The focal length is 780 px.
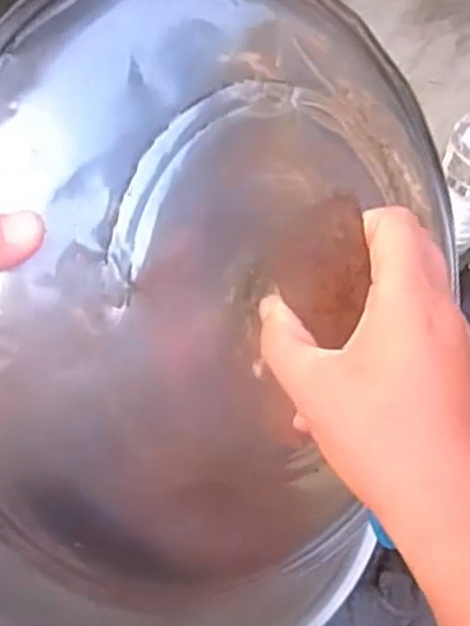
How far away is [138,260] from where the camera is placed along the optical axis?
0.33 m

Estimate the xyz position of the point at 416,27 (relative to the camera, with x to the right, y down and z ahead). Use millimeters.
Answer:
(206, -324, 877)

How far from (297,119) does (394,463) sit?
17.2cm

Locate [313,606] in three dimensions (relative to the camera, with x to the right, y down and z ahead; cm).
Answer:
(7.2, 26.9, 72.5)

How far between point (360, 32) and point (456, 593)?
297 mm

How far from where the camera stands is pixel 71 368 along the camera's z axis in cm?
32.6

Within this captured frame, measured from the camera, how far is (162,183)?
336 millimetres

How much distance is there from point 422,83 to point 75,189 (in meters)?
0.69

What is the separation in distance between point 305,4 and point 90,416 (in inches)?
9.24

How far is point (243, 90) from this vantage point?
357mm

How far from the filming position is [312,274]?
0.36m

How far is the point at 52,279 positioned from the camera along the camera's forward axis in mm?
316

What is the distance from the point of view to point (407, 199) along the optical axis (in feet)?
1.44

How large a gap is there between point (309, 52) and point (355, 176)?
0.07 meters

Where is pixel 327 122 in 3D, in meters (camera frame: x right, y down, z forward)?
(0.047, -0.097, 0.395)

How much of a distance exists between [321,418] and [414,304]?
0.199 ft

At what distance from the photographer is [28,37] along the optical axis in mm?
318

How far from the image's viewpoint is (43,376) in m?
0.32
